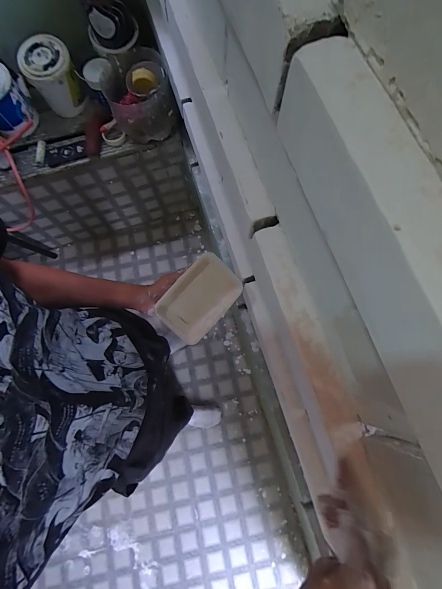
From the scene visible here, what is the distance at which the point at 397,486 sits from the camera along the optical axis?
0.361m

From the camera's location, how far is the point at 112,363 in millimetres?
444

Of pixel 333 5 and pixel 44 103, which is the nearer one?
pixel 333 5

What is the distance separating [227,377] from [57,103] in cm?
136.3

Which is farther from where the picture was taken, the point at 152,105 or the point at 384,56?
the point at 152,105

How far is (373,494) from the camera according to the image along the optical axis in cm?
36.8

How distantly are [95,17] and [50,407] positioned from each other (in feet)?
3.887

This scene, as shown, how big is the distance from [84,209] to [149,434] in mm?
1166

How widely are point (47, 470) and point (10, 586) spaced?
0.253 ft

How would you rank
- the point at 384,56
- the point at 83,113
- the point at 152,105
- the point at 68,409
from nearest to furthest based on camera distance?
1. the point at 384,56
2. the point at 68,409
3. the point at 152,105
4. the point at 83,113

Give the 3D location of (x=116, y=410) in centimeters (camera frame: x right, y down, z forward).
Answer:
(-13.5, 15.0, 38.0)

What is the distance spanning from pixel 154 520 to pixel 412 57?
168.9cm

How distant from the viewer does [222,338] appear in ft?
5.041

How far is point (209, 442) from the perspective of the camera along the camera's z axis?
1416mm

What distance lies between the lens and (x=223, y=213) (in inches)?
32.91

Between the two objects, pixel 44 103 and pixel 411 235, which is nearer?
pixel 411 235

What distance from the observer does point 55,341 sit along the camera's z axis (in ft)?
1.174

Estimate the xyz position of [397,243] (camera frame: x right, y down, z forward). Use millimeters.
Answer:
(103, -30, 171)

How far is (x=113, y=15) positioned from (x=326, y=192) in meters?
1.110

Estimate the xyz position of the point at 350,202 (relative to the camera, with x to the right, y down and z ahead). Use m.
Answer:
(0.089, -0.063, 0.203)

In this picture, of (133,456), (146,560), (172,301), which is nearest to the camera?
(133,456)

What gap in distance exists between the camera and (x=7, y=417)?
0.235 metres

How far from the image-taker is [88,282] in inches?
21.39
